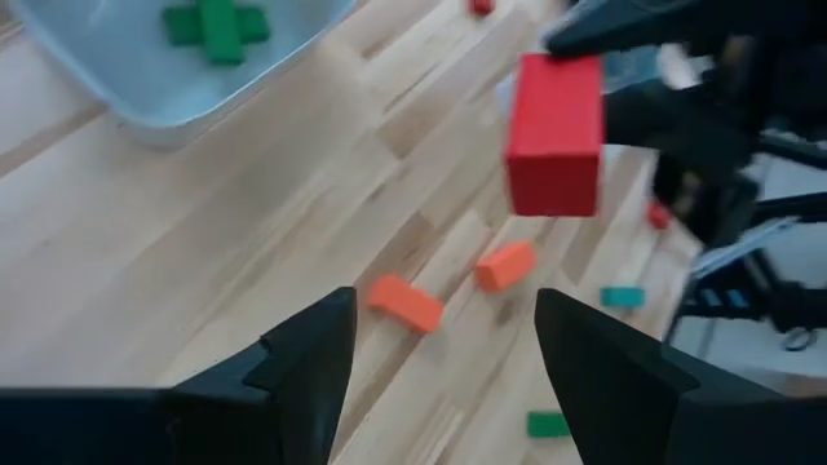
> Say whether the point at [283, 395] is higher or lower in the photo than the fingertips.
Lower.
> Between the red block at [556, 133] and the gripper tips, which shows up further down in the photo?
The gripper tips.
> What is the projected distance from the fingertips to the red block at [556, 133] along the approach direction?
~4.9 centimeters.
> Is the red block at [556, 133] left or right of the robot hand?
Right.
